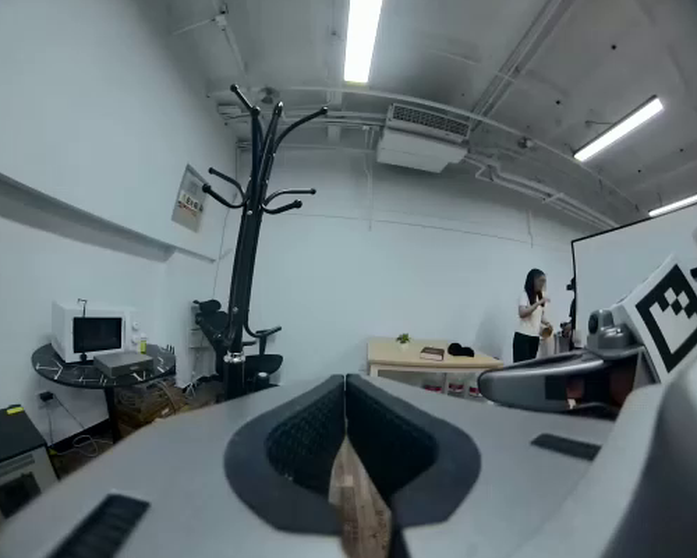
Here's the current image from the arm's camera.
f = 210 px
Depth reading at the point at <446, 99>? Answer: 6.1 feet
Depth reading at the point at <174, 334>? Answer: 5.3 feet
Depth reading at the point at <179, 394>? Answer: 4.5 feet
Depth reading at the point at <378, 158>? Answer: 7.9 feet
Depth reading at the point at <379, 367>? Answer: 4.6 feet
